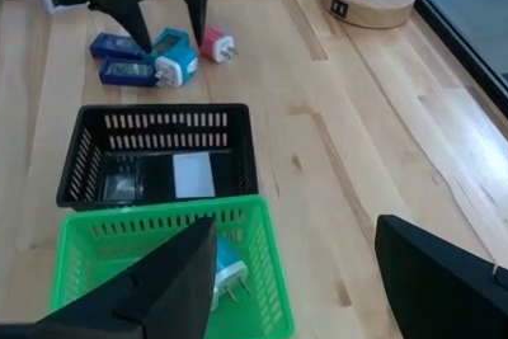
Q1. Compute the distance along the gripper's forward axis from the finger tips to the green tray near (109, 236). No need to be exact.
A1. Roughly 19 centimetres.

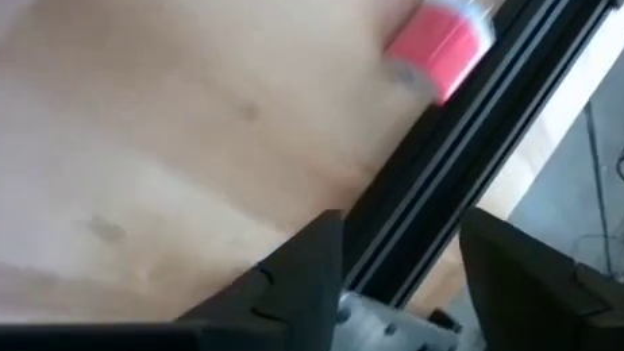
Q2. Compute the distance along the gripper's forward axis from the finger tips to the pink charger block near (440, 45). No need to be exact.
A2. Roughly 8 centimetres.

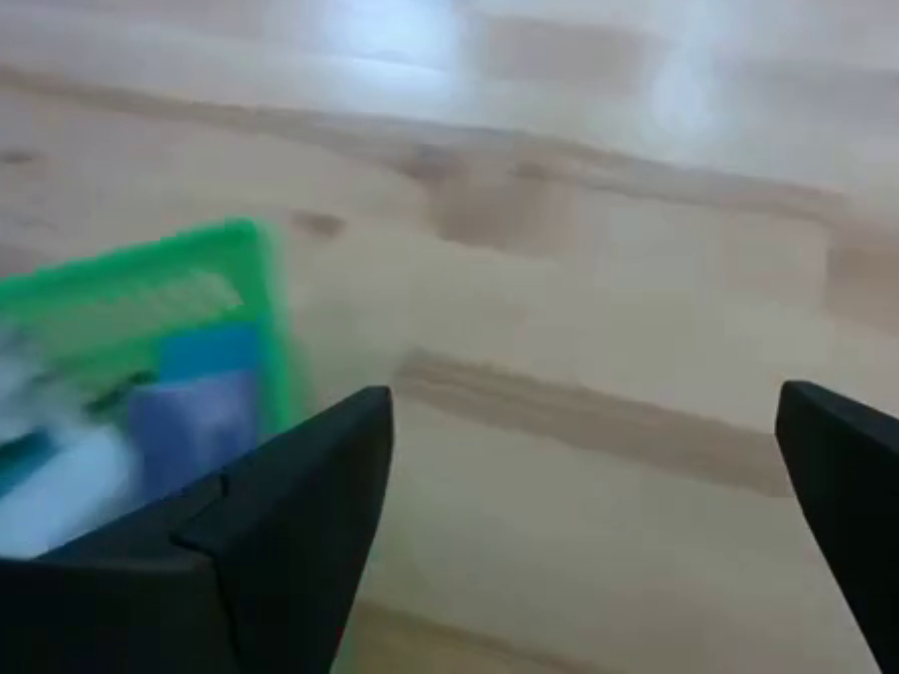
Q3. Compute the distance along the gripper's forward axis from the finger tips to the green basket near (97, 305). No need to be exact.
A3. Roughly 7 centimetres.

